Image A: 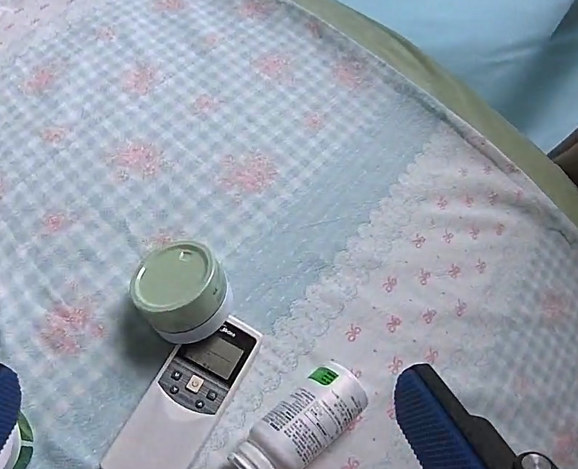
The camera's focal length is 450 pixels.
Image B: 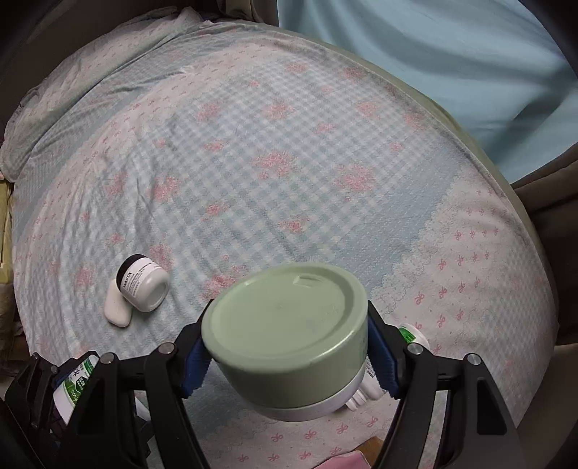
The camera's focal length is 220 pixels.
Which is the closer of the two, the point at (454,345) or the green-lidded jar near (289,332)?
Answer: The green-lidded jar near (289,332).
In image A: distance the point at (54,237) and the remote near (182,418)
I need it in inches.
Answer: 7.6 in.
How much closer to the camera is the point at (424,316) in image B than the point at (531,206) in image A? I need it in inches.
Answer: 10.2 in.
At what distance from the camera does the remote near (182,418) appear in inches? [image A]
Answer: 11.8 in.
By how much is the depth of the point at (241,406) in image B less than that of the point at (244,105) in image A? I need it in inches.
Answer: 10.5 in.
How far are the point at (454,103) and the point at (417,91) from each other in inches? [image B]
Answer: 10.0 in.
